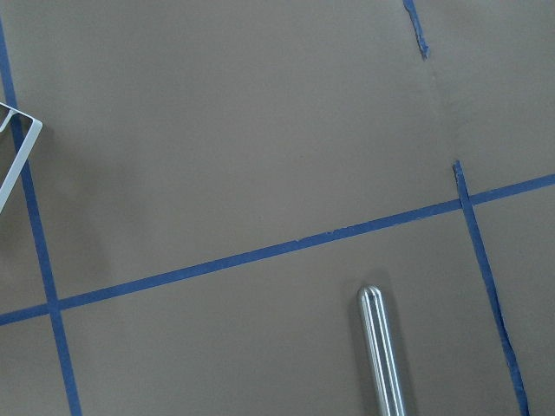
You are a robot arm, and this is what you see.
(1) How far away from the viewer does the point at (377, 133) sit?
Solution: It's roughly 39.0 centimeters from the lens.
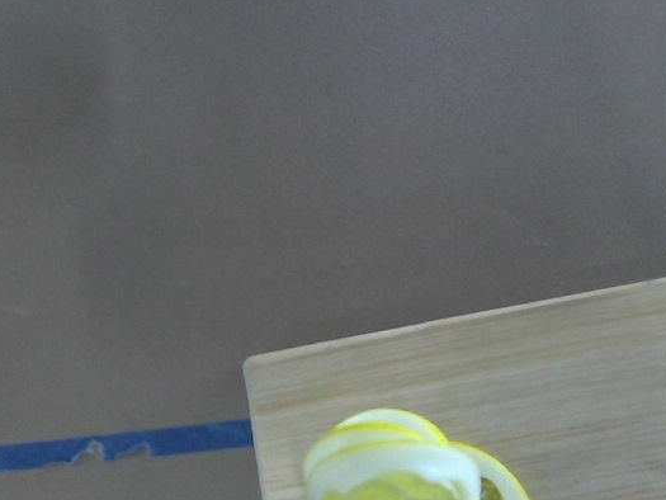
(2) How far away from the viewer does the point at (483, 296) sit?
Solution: It's roughly 22.4 centimeters from the lens.
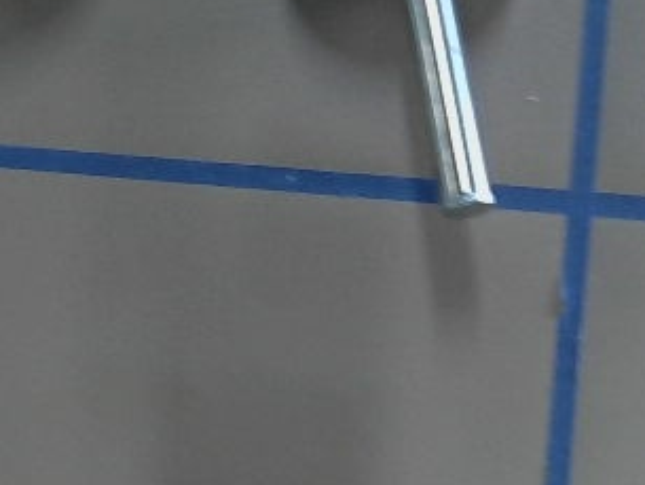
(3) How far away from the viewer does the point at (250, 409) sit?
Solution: It's roughly 40.0 centimeters from the lens.
